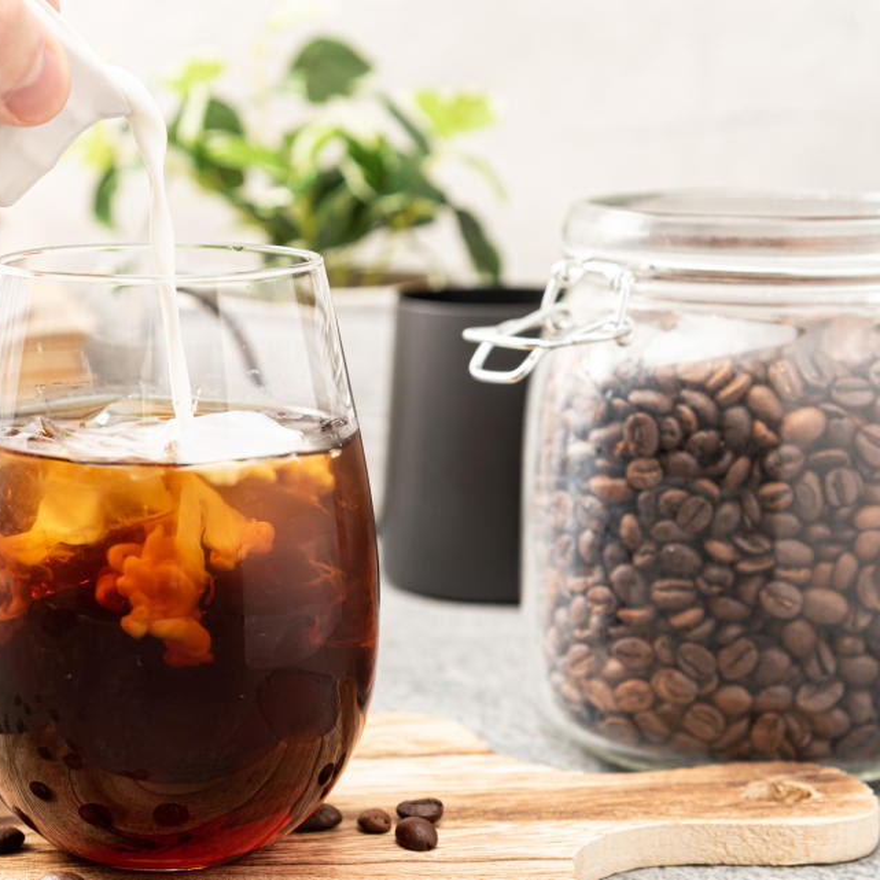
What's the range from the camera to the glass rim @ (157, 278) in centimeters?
46.2

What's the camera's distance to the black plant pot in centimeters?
67.5

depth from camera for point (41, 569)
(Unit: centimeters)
46.5

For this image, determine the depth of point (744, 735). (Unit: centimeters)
54.0

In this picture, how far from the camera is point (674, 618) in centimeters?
53.6

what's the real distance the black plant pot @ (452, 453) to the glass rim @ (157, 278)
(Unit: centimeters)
23.1

